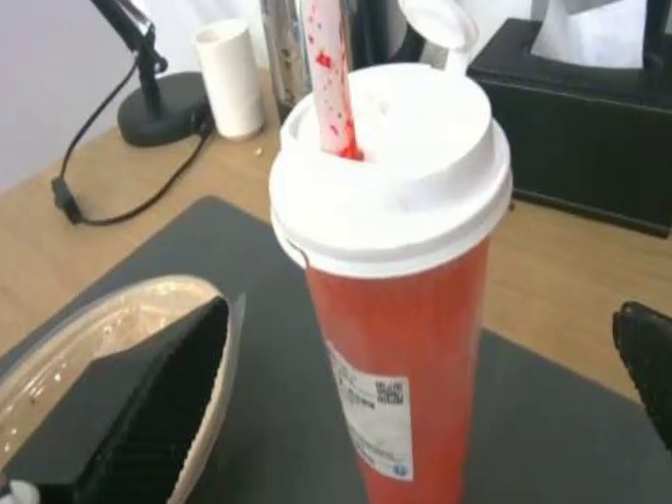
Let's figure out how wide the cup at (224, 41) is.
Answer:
6.6 centimeters.
